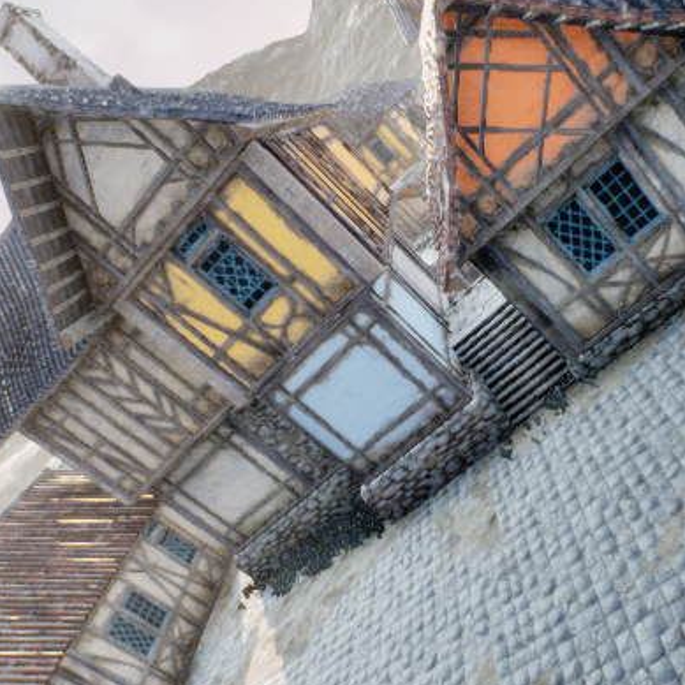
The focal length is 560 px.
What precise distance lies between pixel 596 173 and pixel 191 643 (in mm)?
15071

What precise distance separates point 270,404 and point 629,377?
6627 millimetres

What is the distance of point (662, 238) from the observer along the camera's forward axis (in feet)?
29.2

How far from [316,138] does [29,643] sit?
13385mm

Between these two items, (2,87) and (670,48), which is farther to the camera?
(2,87)

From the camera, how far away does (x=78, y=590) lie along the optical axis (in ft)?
48.7

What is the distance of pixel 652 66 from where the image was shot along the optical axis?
7531 millimetres

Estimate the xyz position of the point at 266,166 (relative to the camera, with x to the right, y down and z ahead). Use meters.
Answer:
(-1.19, -2.88, 9.54)

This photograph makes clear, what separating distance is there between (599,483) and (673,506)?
4.36 feet

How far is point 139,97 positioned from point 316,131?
441 cm

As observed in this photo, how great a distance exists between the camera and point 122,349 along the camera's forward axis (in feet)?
40.1

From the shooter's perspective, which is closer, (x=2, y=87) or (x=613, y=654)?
(x=613, y=654)

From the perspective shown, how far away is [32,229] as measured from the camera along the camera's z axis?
9447 millimetres

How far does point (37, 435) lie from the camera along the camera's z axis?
13.3 m

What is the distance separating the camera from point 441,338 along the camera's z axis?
1205 centimetres

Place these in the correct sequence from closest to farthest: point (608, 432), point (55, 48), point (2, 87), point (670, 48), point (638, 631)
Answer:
point (638, 631), point (670, 48), point (608, 432), point (2, 87), point (55, 48)

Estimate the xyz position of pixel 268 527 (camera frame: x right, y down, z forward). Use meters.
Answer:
(-1.82, 4.72, 14.51)

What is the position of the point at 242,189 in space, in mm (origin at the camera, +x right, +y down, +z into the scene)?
(-1624, -2543, 9737)

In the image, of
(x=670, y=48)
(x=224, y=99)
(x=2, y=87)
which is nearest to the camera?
(x=670, y=48)

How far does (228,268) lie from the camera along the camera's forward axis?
10333mm

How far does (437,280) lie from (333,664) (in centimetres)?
1004

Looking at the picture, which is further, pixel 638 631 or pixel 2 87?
pixel 2 87

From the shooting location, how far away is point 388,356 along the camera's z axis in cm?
1053
